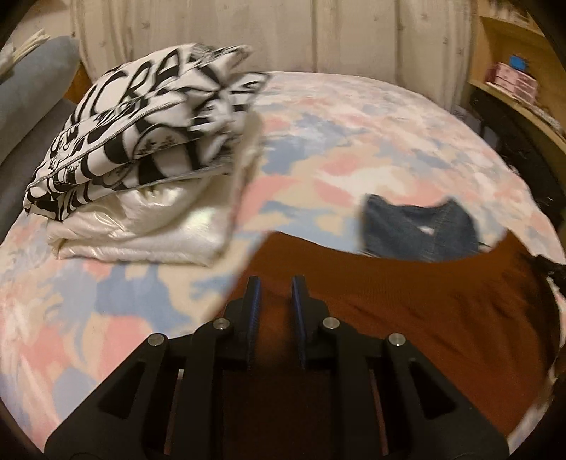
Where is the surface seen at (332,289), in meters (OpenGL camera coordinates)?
(0.040, -0.047, -0.155)

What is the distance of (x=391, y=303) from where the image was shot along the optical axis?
0.479 feet

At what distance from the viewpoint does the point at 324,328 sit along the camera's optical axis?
0.240 feet

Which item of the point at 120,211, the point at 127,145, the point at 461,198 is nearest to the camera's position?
the point at 127,145

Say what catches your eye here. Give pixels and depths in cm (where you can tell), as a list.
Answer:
- rust-brown garment [407, 301]: 14.7 cm
- grey pillow [32, 88]
- folded black-and-white print garment [142, 124]: 12.3 cm

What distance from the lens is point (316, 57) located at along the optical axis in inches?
37.29

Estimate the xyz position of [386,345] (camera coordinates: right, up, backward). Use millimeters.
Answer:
(39, -43, -64)

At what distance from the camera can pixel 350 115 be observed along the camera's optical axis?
0.493 metres

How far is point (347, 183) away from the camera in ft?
0.987

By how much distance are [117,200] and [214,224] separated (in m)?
0.103

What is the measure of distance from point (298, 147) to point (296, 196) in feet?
0.421

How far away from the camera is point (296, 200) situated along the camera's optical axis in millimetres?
274

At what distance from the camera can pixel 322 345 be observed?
7.0 centimetres

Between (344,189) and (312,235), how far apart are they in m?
0.098

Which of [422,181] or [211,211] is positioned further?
[422,181]

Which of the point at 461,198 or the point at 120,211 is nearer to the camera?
the point at 120,211

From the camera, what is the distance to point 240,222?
0.807 ft

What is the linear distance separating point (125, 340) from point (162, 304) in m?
0.056
